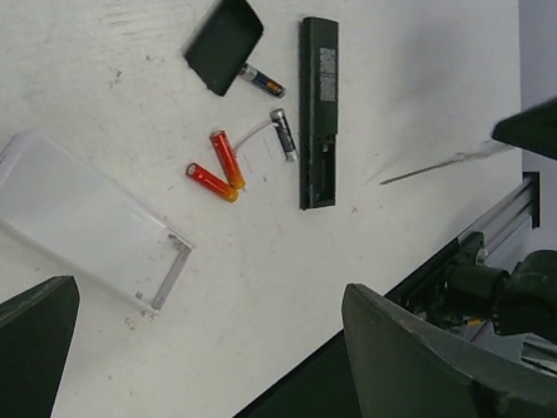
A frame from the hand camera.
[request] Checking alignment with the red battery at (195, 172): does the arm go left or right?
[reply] Left.
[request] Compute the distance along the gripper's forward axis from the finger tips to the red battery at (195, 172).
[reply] Approx. 158 mm.
